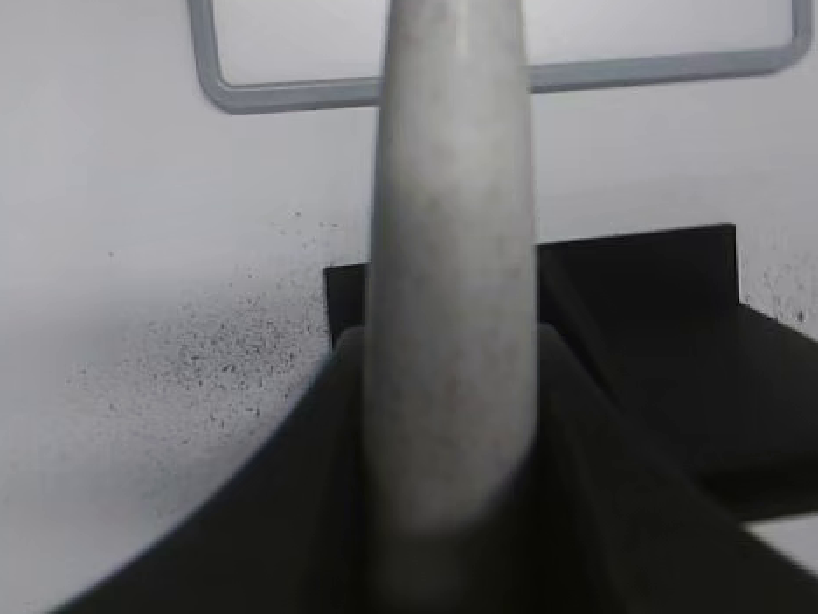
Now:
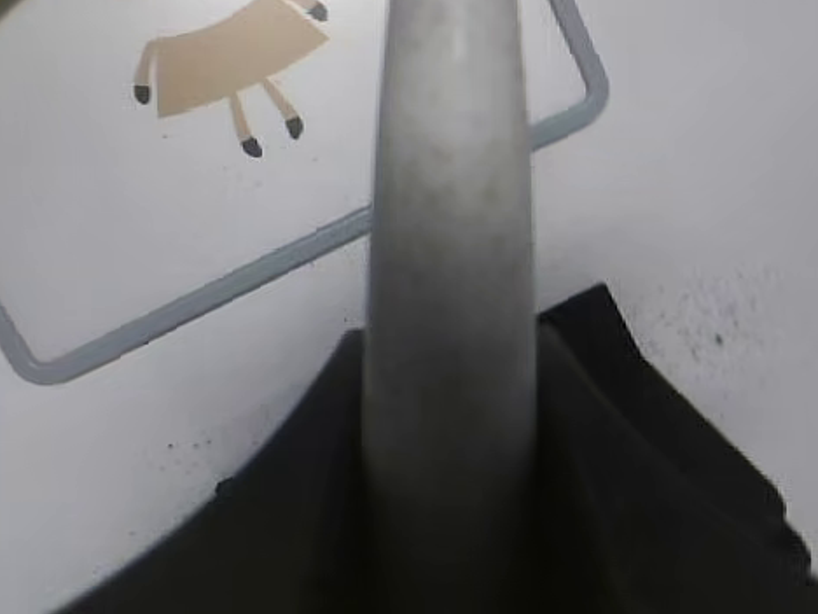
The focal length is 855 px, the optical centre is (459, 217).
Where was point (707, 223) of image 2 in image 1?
out of view
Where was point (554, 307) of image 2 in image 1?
[682, 225]
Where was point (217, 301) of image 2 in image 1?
hidden
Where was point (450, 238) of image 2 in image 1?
moved
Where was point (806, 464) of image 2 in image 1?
out of view
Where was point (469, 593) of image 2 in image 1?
moved
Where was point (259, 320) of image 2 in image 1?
hidden
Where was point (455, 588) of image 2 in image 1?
moved
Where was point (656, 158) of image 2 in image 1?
out of view
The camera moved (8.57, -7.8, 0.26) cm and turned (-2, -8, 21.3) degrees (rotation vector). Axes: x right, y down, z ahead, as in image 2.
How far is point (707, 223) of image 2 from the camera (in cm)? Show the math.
Match in image 1: out of view, so can't triangulate
Depth ≈ 30.2 cm
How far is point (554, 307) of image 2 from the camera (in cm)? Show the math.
Match in image 1: (682, 225)
Lens distortion: small
With the camera's turn undone = (682, 225) rotated by (2, 8, -21.3) degrees = (794, 87)
Shift in x = 794 - 554 = 240 px
Pixels from centre = 794 - 459 = 335 px
Depth = (focal length × move right - pixels from centre × move ahead) / shift = (855 × 8.57 - 335 × 0.26) / 240 = (7327.35 - 87.1) / 240 = 7240.25 / 240 = 30.2 cm
